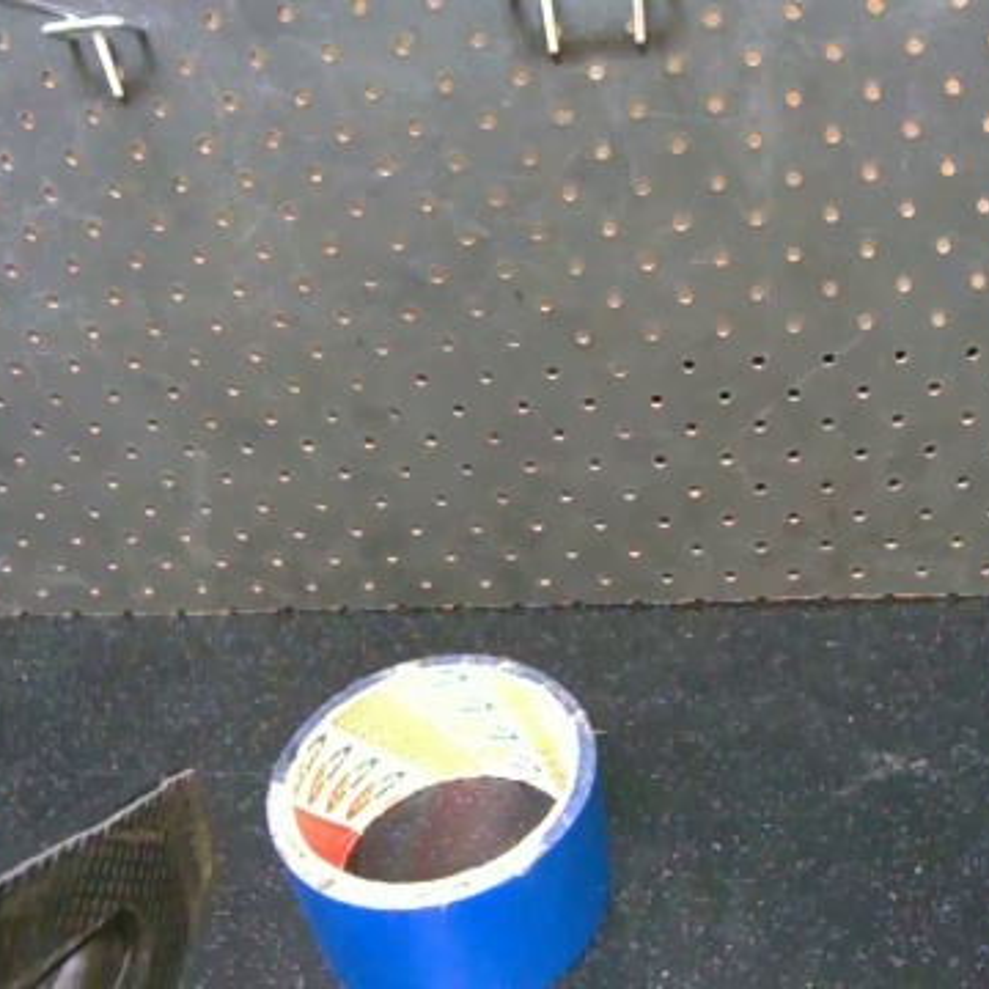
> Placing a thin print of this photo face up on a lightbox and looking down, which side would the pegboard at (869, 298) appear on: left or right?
Right.
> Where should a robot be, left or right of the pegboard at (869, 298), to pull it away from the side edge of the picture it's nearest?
Left.
